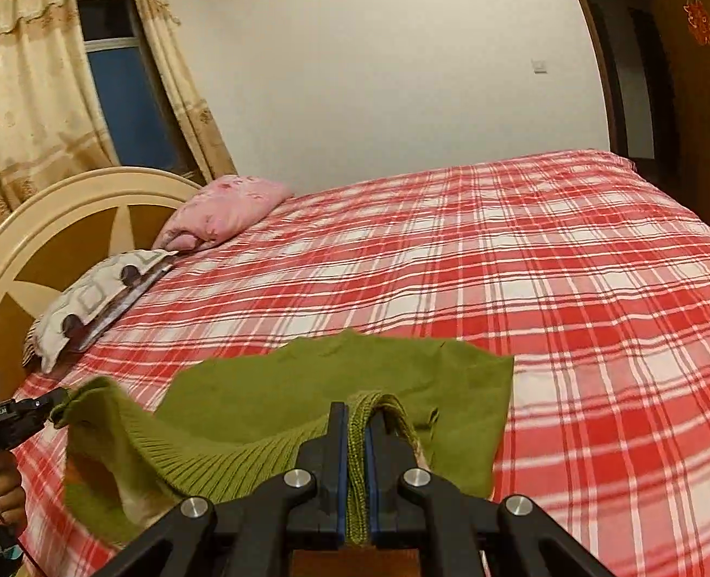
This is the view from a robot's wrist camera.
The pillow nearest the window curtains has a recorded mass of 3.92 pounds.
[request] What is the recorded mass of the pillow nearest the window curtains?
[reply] The recorded mass of that pillow is 3.92 pounds.
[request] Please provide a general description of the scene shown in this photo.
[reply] The photo shows a bedroom in which a large bed is covered with a red and white plaid cloth, with pillows near a curved headboard. A green ribbed fabric item lies on the bed in the foreground, where dark gripper jaws are in view. Patterned curtains hang beside a window on the left, and a plain pale wall stands behind the bed.
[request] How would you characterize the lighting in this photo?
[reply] Dim, warm indoor lighting
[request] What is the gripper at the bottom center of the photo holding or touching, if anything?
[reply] A green ribbed piece of fabric
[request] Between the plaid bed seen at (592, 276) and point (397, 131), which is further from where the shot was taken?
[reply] Farther: point (397, 131)
